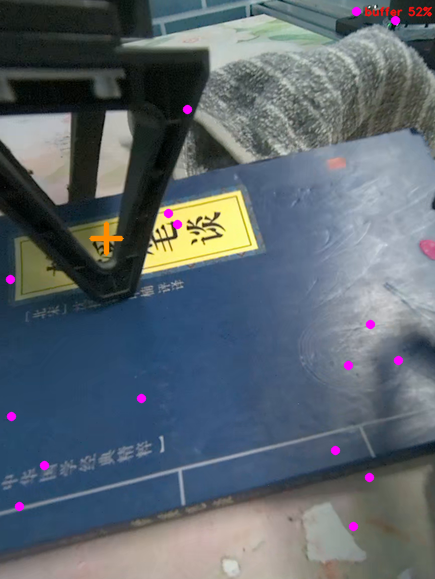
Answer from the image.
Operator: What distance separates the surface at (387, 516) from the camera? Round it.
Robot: about 0.08 metres
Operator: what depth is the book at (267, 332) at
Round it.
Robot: about 0.11 metres
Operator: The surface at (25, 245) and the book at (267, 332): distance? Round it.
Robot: about 0.11 metres
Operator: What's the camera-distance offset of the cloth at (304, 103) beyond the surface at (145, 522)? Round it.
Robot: about 0.09 metres
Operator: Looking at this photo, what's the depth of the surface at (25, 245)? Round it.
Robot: about 0.16 metres
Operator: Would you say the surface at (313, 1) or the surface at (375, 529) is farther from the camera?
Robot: the surface at (313, 1)
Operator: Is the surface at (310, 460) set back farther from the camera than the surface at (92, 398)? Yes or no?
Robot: no
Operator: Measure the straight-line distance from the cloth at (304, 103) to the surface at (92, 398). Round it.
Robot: about 0.16 metres
